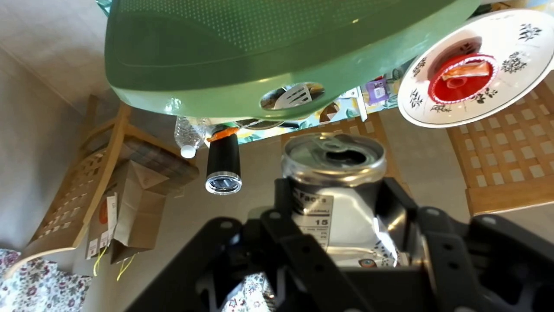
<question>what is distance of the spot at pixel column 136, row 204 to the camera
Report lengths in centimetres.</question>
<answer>144.1 centimetres</answer>
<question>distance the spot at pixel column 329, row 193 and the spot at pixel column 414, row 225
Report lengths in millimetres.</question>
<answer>43 millimetres</answer>
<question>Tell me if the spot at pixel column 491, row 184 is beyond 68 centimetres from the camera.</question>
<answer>Yep</answer>
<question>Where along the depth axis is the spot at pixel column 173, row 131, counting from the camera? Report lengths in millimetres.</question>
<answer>2000 millimetres</answer>
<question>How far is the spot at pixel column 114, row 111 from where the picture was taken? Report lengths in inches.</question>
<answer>73.1 inches</answer>
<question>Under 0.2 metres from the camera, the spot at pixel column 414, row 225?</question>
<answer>Yep</answer>
